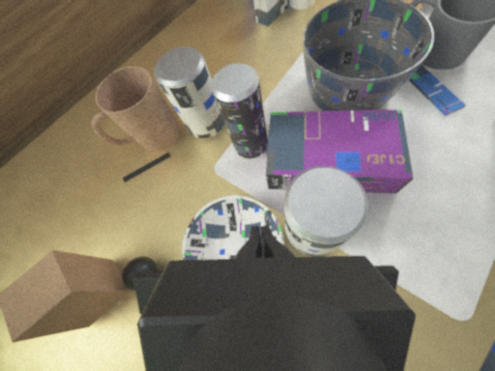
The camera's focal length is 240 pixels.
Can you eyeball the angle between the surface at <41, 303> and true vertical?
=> ~90 deg
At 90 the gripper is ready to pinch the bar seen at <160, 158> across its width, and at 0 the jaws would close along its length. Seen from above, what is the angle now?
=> ~28 deg
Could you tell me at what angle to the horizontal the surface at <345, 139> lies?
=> ~0 deg
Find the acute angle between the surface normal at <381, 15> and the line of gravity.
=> ~83 deg
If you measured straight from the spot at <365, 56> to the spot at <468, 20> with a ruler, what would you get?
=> ~5.8 inches
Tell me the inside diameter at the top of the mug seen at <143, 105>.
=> ~3.0 inches
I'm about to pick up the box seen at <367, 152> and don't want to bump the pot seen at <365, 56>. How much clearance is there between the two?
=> ~0.5 inches
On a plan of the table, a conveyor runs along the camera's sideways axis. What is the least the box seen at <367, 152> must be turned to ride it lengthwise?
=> ~6 deg
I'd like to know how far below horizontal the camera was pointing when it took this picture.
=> ~66 deg
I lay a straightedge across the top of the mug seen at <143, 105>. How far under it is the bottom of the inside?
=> ~3.9 inches
